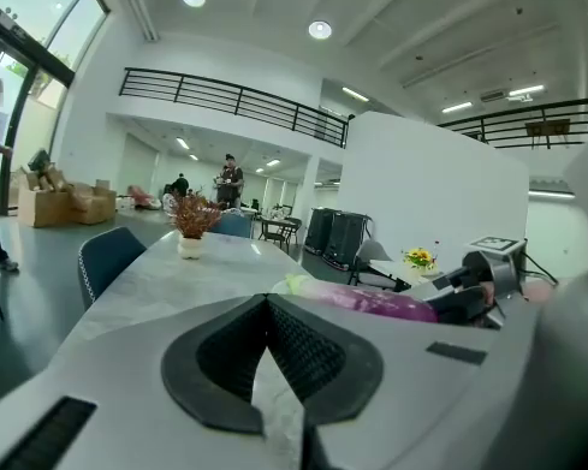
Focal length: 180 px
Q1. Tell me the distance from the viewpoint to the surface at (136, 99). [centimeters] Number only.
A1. 249.1

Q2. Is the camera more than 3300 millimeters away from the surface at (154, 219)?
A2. Yes

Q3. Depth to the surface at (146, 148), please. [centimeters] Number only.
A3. 489.6

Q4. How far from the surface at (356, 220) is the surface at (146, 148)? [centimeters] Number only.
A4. 737.9

